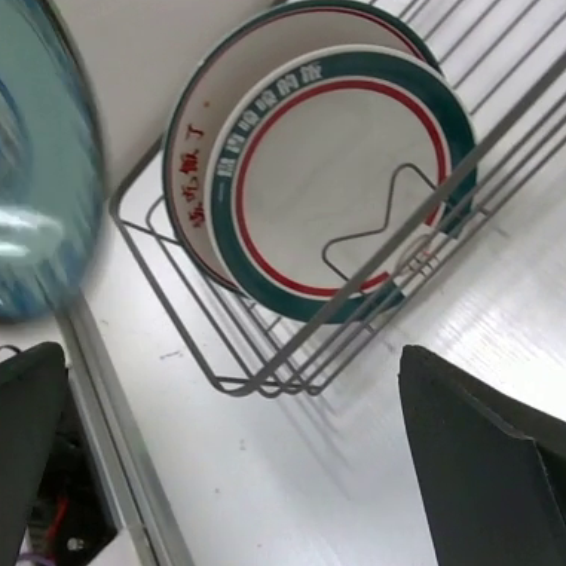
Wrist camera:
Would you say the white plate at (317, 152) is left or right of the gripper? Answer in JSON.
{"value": "right"}
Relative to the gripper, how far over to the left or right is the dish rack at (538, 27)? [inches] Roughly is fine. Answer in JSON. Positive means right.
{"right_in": 9}
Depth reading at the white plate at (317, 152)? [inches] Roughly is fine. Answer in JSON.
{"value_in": 14}
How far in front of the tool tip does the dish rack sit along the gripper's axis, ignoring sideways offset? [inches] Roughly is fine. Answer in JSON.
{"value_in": 14}
